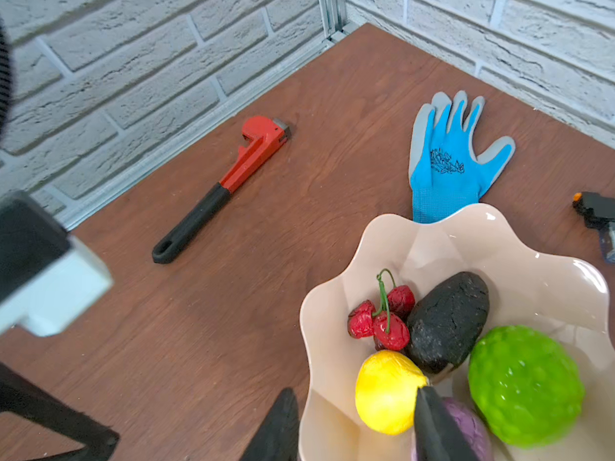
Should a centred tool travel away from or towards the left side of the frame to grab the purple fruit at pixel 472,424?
away from

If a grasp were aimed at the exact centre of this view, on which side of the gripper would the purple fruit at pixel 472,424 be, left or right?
right

